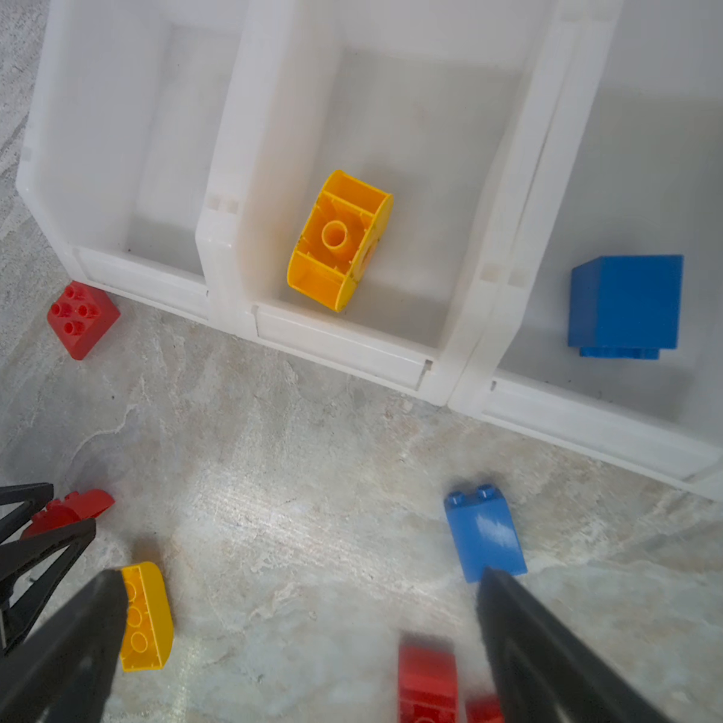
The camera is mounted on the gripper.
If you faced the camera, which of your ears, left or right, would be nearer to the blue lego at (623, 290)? left
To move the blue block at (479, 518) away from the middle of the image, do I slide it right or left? right
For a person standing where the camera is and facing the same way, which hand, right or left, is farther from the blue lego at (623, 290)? left
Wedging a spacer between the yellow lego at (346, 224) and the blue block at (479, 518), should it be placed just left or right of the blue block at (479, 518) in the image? left
